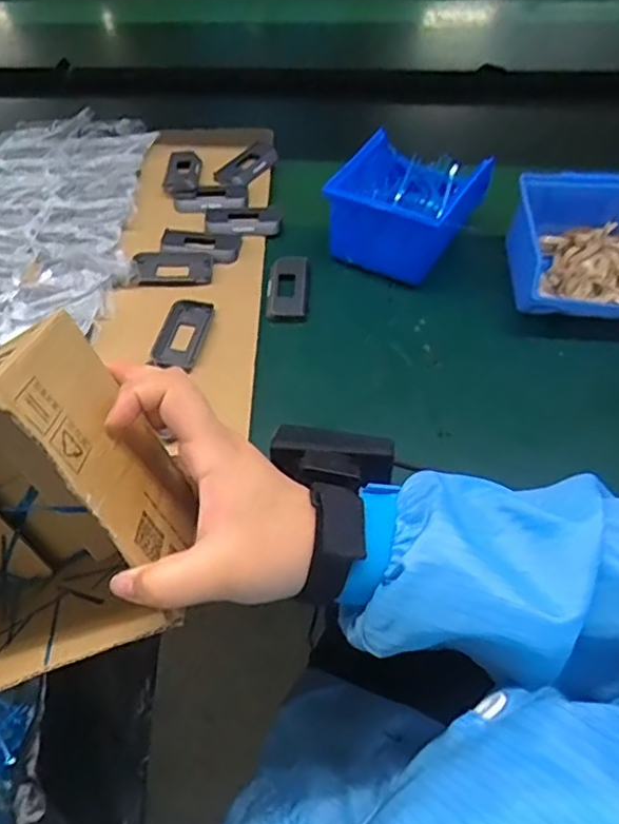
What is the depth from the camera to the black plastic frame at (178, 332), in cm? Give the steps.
Edge pixels: (194, 300), (167, 368)
True size parallel to the image plane ≈ 6.2 cm
Size in the image = √((194 − 167)² + (368 − 300)²) = 73 px
Focal length ≈ 630 px
Distance = focal length × true size ÷ size in the image = 630 × 6.2 ÷ 73 = 53.5 cm
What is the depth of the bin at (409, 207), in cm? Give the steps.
Edge pixels: (328, 180), (464, 225)
True size parallel to the image plane ≈ 13.2 cm
Size in the image = √((464 − 328)² + (225 − 180)²) = 143 px
Distance = focal length × true size ÷ size in the image = 630 × 13.2 ÷ 143 = 58.2 cm
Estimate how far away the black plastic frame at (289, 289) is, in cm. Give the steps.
Edge pixels: (289, 256), (285, 322)
True size parallel to the image plane ≈ 6.0 cm
Size in the image = √((289 − 285)² + (322 − 256)²) = 66 px
Distance = focal length × true size ÷ size in the image = 630 × 6.0 ÷ 66 = 57.3 cm
